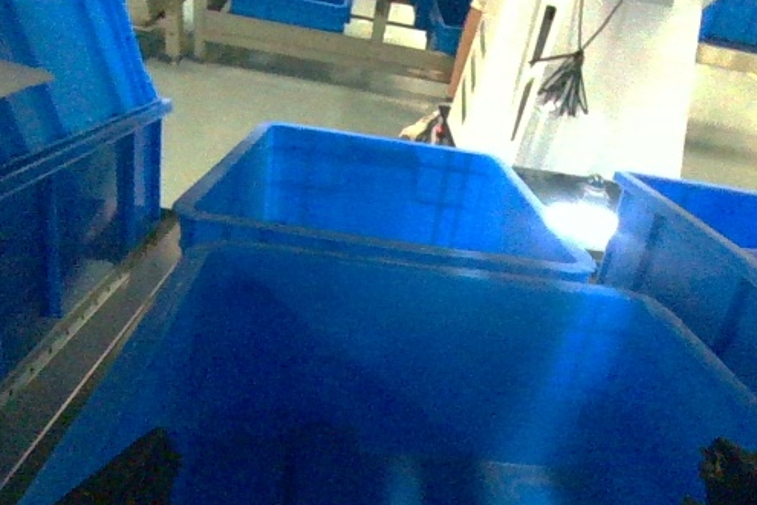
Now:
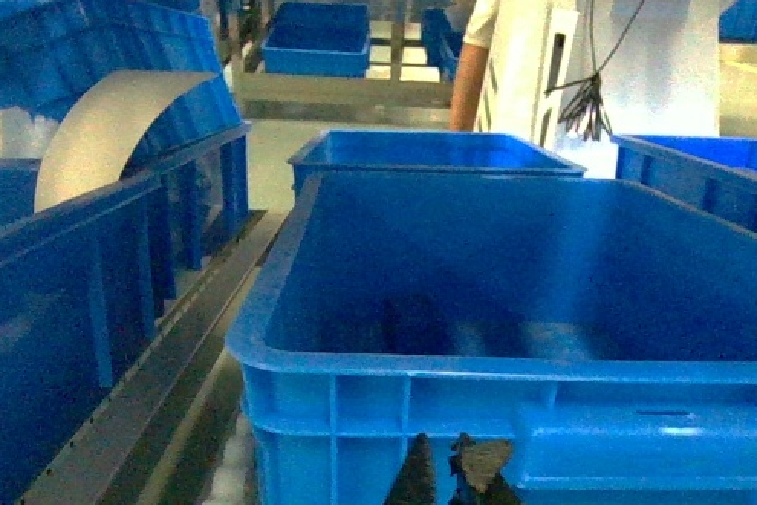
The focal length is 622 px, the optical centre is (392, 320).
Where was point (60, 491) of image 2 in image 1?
out of view
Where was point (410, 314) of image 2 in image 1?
[315, 476]
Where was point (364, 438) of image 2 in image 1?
out of view
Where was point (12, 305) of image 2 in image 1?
out of view
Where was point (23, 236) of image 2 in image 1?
out of view
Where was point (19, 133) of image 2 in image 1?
out of view
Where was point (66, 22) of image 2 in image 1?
out of view
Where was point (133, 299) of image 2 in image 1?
out of view
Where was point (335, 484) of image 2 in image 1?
out of view
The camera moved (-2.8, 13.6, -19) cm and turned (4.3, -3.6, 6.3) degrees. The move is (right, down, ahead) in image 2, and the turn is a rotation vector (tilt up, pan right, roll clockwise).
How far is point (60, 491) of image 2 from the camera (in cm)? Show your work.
Match in image 1: out of view, so can't triangulate
Depth ≈ 37.2 cm
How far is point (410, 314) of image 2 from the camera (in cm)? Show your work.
Match in image 1: (315, 476)
Lens distortion: small
Without the rotation = (315, 476) rotated by (-4.3, 3.6, -6.3) degrees = (374, 531)
Shift in y = 531 − 314 = 217 px
Pixels from centre = 531 − 320 = 211 px
Depth = (focal length × move down − pixels from centre × move ahead) / shift = (622 × 13.6 − 211 × (-19)) / 217 = (8459.2 − (-4009)) / 217 = 12468.2 / 217 = 57.5 cm
